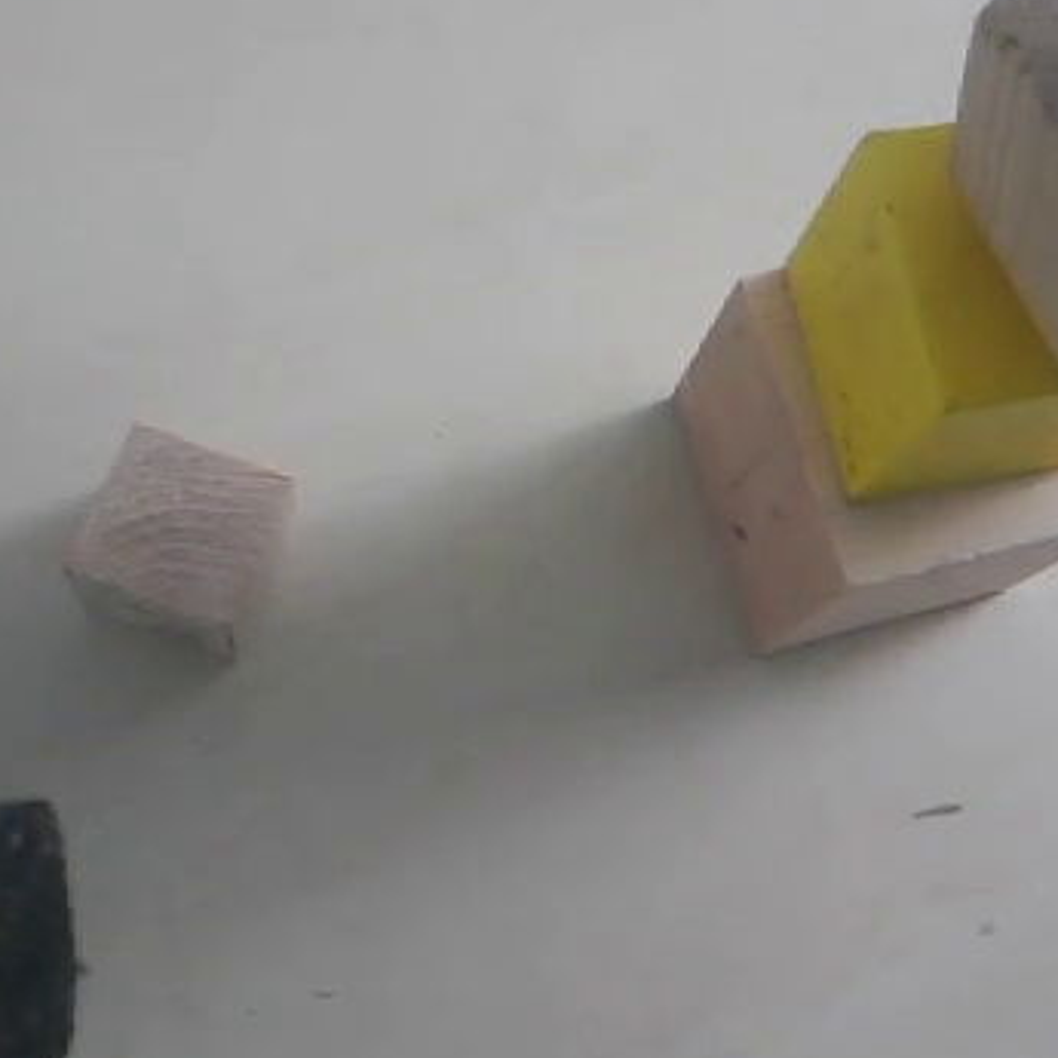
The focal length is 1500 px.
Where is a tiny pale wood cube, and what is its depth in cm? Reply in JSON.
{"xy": [173, 550], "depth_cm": 34.4}
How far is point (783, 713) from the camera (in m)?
0.404
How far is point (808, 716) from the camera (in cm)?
40.5
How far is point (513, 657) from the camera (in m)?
0.392
